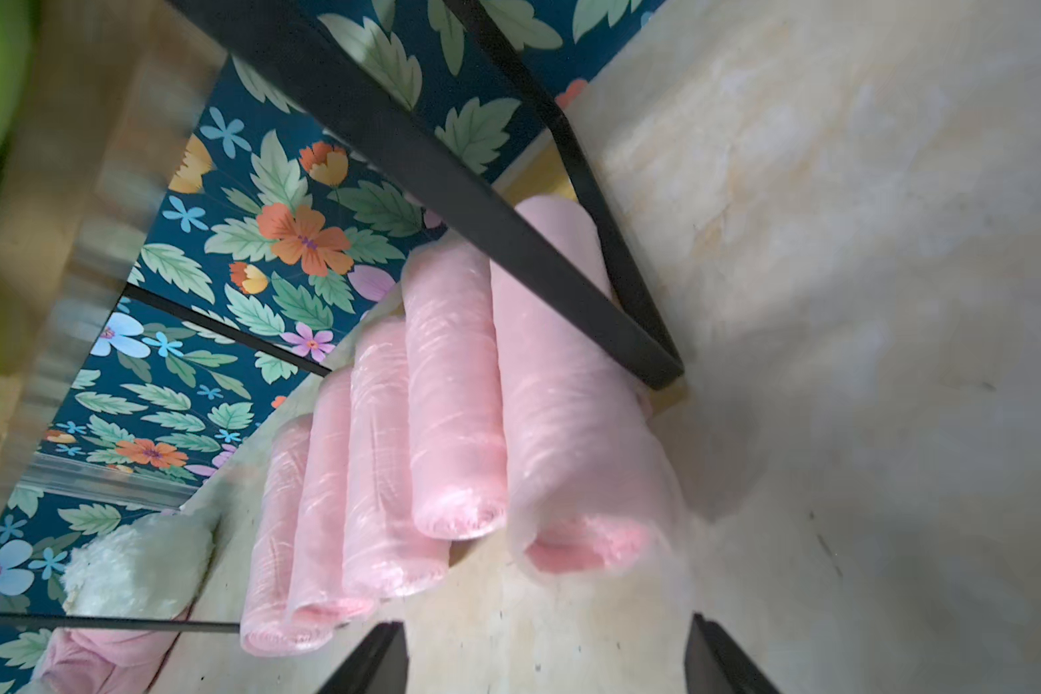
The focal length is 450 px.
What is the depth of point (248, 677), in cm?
34.9
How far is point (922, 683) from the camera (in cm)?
10.6
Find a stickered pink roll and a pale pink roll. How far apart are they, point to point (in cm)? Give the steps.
Stickered pink roll: pixel (273, 636), depth ≈ 24.0 cm
Pale pink roll: pixel (455, 393), depth ≈ 18.3 cm
Difference across the image ≈ 16.2 cm
Depth difference = 24.0 - 18.3 = 5.7 cm
Straight-line distance = sqrt(difference across the image^2 + depth difference^2) = sqrt(16.2^2 + 5.7^2) = 17.2 cm
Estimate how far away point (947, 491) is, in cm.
11.4
